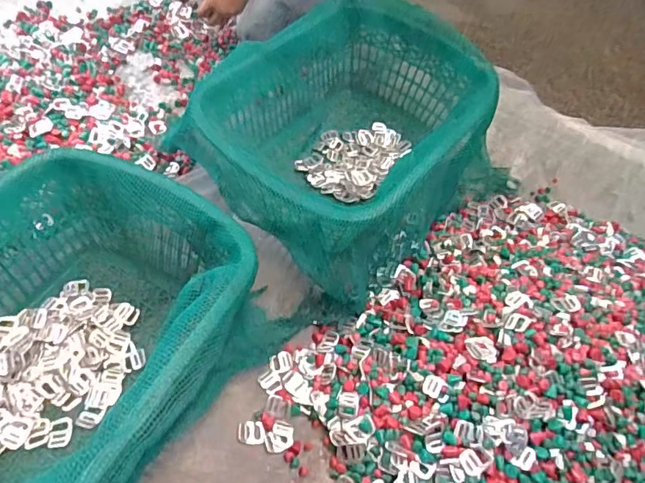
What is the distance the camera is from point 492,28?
1.517 metres

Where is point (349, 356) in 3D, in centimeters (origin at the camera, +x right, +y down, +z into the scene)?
(3.6, 15.6, 66.7)

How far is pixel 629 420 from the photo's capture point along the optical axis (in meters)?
0.588

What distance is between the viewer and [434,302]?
2.214 feet

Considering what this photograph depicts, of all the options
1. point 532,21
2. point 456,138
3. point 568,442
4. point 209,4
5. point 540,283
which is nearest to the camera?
point 568,442

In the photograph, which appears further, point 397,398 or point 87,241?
point 87,241

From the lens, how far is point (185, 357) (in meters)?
0.480

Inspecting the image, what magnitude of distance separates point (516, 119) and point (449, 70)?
20.8cm

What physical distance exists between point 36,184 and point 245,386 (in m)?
0.380

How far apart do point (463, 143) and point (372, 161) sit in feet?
0.613

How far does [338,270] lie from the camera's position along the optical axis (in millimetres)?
653

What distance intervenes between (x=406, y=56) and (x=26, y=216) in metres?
0.699

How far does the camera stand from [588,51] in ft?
4.732

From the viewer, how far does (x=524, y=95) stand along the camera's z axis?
105.4 centimetres

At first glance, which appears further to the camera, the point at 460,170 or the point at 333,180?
the point at 333,180

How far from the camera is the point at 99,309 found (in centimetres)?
67.2

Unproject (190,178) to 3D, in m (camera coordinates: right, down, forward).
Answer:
(-0.221, -0.106, 0.817)

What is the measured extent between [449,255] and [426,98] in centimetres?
35.5

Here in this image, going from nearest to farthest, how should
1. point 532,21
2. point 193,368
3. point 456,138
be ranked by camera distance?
point 193,368
point 456,138
point 532,21

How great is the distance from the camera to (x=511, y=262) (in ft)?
2.381

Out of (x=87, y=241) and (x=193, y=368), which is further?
(x=87, y=241)

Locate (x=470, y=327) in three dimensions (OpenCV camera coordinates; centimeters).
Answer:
(19.4, 11.3, 64.9)

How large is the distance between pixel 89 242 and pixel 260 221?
10.93 inches
